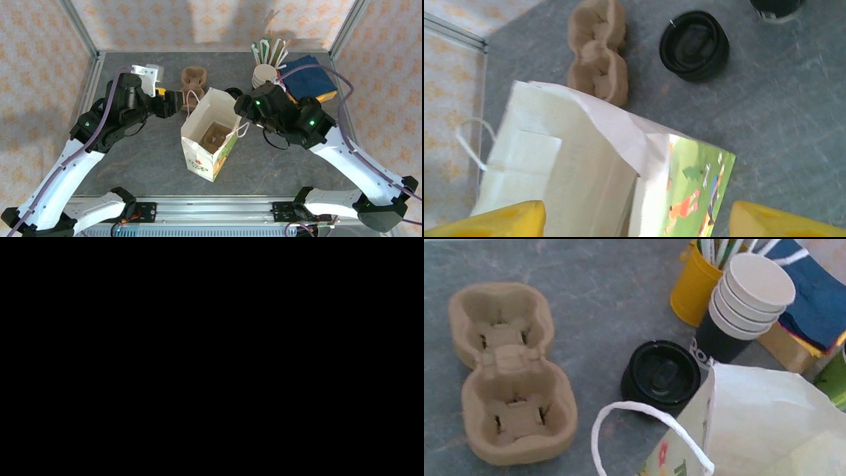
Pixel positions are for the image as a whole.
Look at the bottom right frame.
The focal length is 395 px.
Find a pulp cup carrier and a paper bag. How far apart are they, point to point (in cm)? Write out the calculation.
Pulp cup carrier: pixel (507, 370), depth ≈ 40.6 cm
Paper bag: pixel (782, 440), depth ≈ 31.1 cm
Difference across the image ≈ 26.0 cm
Depth difference = 40.6 - 31.1 = 9.5 cm
Distance = sqrt(difference across the image^2 + depth difference^2) = sqrt(26.0^2 + 9.5^2) = 27.7 cm
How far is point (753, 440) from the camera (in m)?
0.316
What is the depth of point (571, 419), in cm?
39.7
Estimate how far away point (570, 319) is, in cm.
55.3
